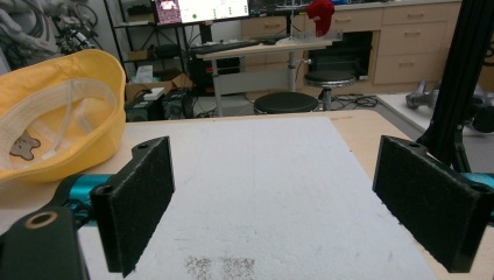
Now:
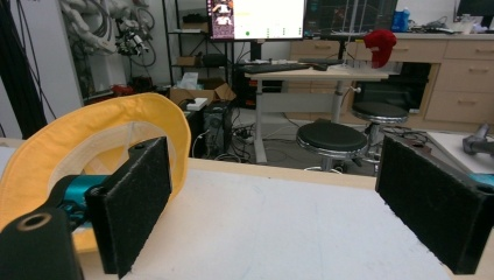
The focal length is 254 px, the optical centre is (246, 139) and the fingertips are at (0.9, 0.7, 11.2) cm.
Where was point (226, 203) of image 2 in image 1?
[172, 142]
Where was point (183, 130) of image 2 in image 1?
[118, 74]
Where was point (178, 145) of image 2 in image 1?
[115, 88]
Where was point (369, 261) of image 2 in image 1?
[294, 157]
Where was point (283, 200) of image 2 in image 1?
[225, 132]
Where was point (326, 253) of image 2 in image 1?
[259, 158]
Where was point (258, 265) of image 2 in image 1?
[198, 174]
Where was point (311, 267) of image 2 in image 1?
[245, 168]
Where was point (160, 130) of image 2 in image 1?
[98, 82]
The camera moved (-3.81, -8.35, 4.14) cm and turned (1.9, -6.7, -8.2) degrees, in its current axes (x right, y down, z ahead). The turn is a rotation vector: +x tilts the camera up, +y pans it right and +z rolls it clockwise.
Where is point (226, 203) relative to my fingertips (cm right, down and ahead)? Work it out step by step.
Same point in image 1: (172, 142)
Lens distortion: small
Corrected for the turn = (172, 142) rotated by (-1.9, 6.7, 8.2) degrees = (203, 142)
Shift in y = 142 − 203 = -61 px
Pixels from centre = 142 − 139 = 3 px
Depth = (focal length × move down − pixels from centre × move ahead) / shift = (254 × (-8.35) − 3 × 4.14) / (-61) = (-2120.9 − 12.42) / (-61) = -2133.32 / (-61) = 35.0 cm
Right of the camera = (x − centre x) × depth / focal length = (226 − 246) × 35.0 / 254 = -2.8 cm
Down from the camera = (y − centre y) × depth / focal length = (203 − 139) × 35.0 / 254 = 8.8 cm
From the fingertips = (right, down, depth) − fingertips = (-2.8, 8.8, 35.0) − (0.9, 0.7, 11.2) = (-3.7, 8.1, 23.8) cm
Between the fingers? no
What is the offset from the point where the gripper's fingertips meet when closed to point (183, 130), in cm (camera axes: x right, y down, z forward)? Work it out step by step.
Same point in image 1: (118, 74)
Lens distortion: small
Corrected for the turn = (118, 74) rotated by (-1.9, 6.7, 8.2) degrees = (163, 71)
Shift in y = 71 − 130 = -59 px
Pixels from centre = 71 − 139 = -68 px
Depth = (focal length × move down − pixels from centre × move ahead) / shift = (254 × (-8.35) − (-68) × 4.14) / (-59) = (-2120.9 − (-281.52)) / (-59) = -1839.38 / (-59) = 31.2 cm
Right of the camera = (x − centre x) × depth / focal length = (183 − 246) × 31.2 / 254 = -7.7 cm
Down from the camera = (y − centre y) × depth / focal length = (130 − 139) × 31.2 / 254 = -1.1 cm
From the fingertips = (right, down, depth) − fingertips = (-7.7, -1.1, 31.2) − (0.9, 0.7, 11.2) = (-8.6, -1.8, 20.0) cm
Between the fingers? no
